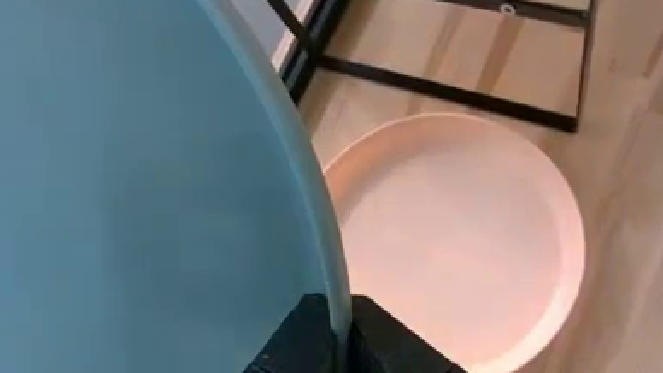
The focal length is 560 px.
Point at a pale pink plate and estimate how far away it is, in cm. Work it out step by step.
Position in the image: (453, 195)
Edges: (346, 150), (570, 307)
Size in the image = √((570 - 346)² + (307 - 150)²) = 274 px
True size ≈ 18.1 cm
Depth = focal length × true size / size in the image = 560 × 18.1 / 274 = 37.0 cm
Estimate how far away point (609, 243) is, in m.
0.340
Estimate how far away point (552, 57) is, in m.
0.385
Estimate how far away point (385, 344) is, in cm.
8.2
